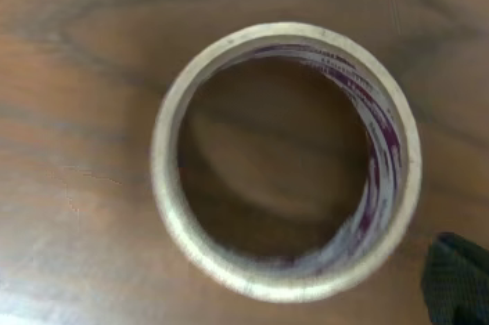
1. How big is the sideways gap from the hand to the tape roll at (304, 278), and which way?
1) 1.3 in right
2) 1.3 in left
1)
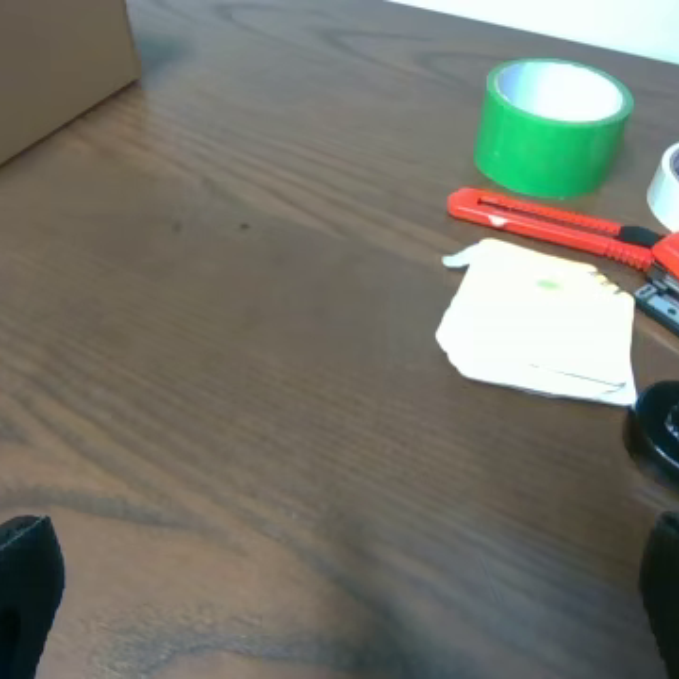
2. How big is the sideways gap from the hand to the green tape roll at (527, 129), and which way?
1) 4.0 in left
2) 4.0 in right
2)
